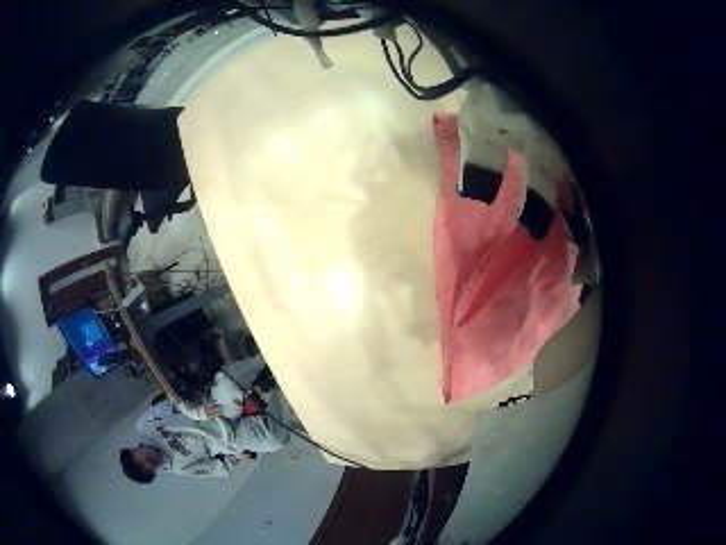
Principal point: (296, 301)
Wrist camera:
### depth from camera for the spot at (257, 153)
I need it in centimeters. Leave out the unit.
12.9

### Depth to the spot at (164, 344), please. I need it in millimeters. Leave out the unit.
1408

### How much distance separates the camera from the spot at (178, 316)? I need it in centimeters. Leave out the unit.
78.6

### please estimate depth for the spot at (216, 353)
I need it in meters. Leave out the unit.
1.794

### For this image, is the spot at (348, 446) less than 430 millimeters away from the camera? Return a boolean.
true

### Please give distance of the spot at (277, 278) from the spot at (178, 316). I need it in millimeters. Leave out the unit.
868

